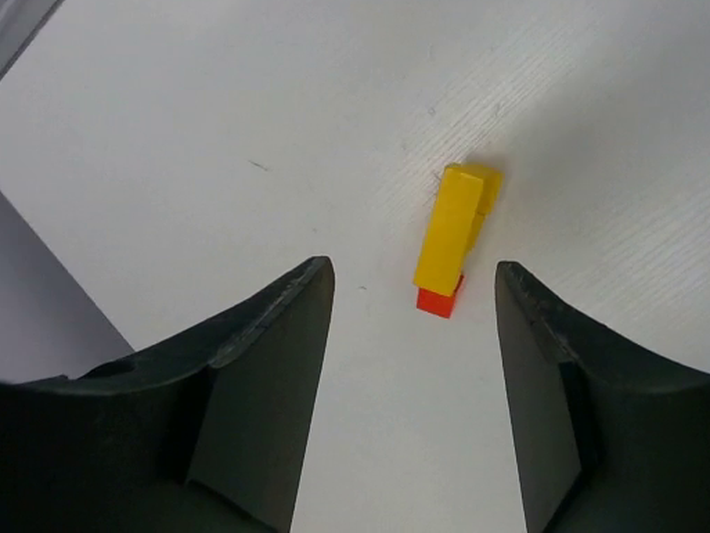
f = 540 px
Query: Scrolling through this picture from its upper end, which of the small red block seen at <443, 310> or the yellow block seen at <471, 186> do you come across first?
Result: the yellow block
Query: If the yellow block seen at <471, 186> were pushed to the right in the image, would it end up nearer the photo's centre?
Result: no
